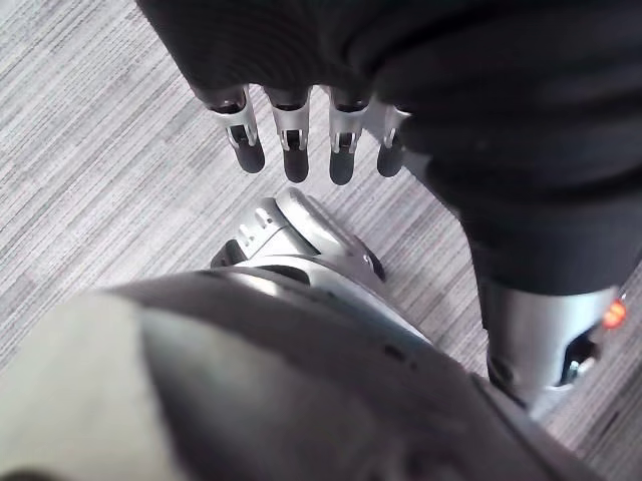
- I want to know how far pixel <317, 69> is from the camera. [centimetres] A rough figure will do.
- roughly 8 cm
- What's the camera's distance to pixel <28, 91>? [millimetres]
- roughly 549 mm
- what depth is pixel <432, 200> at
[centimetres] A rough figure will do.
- roughly 57 cm
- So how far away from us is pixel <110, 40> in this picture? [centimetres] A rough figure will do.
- roughly 55 cm
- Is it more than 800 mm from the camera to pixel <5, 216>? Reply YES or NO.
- NO
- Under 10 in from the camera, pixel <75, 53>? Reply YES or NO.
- NO
